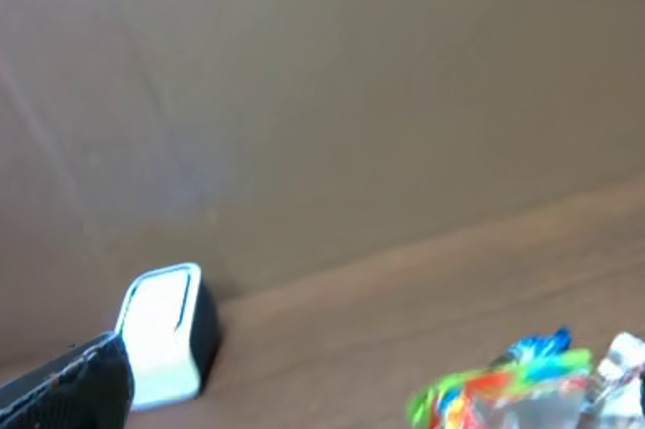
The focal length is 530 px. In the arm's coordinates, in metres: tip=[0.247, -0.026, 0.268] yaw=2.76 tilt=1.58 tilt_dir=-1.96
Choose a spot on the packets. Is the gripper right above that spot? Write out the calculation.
Packets: at (536, 400)
Where the gripper would land: below the picture
Error right in the picture ≈ 0.038 m
Error up in the picture ≈ 0.182 m
Picture right, in the arm's axes = (cos(yaw), sin(yaw)) = (cos(2.76), sin(2.76)) = (-0.928, 0.372)
Picture up, in the arm's axes = (-sin(yaw), cos(yaw)) = (-0.372, -0.928)
Move = error right × picture right + error up × picture up = 0.038 × (-0.928, 0.372) + 0.182 × (-0.372, -0.928) = (-0.103, -0.155) m
Goal = tip + move = (0.247, -0.026) + (-0.103, -0.155) = (0.144, -0.181) m
Length of the move = √((-0.103)² + (-0.155)²) = 0.186 m
Lined up (within 0.02 m)? 0.186 ≥ 0.02, so no
